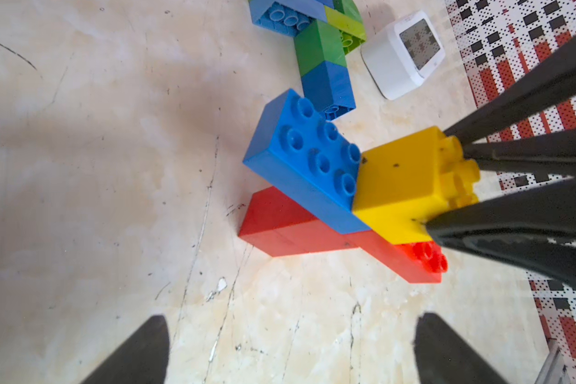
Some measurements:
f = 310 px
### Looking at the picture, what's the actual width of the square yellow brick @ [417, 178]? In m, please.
0.048 m.

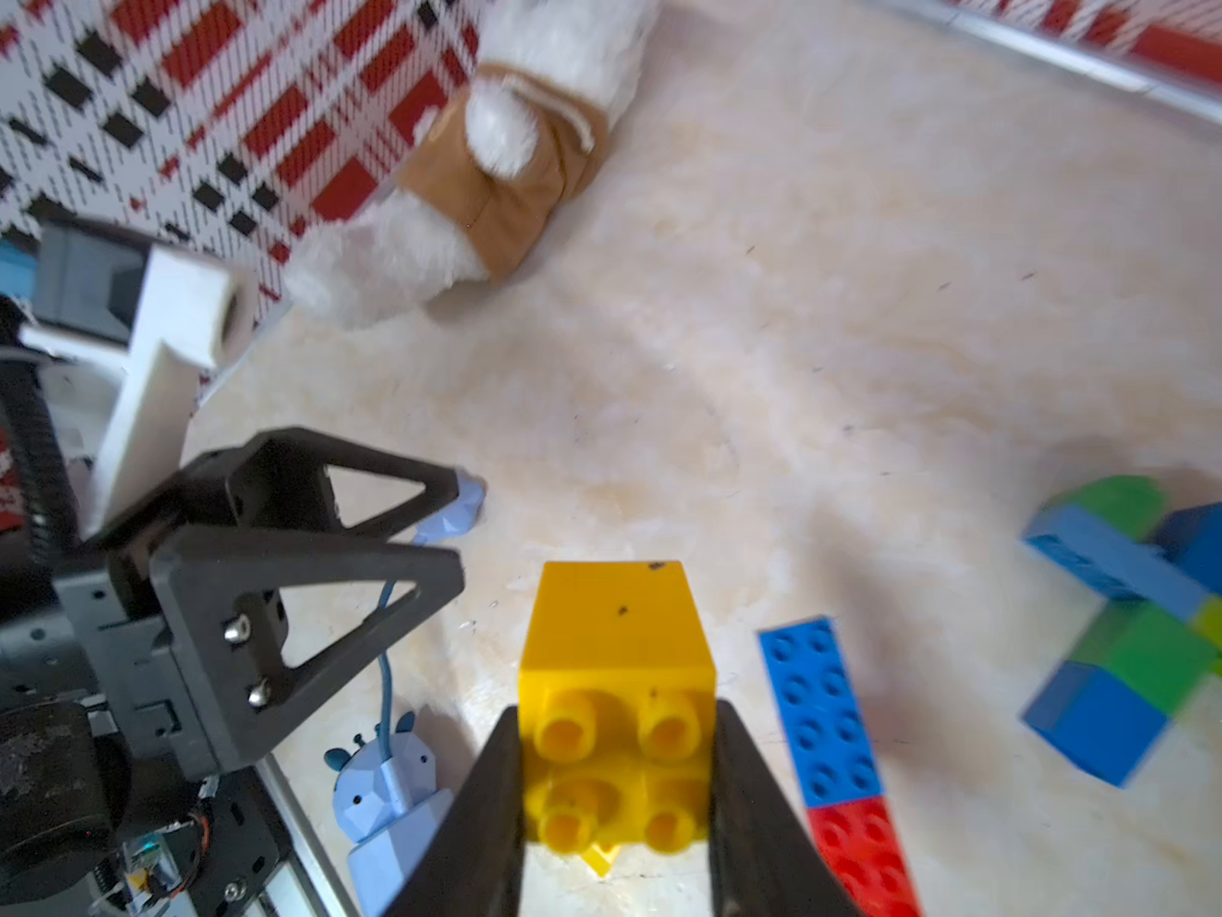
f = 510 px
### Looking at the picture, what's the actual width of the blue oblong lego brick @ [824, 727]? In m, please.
0.030 m.

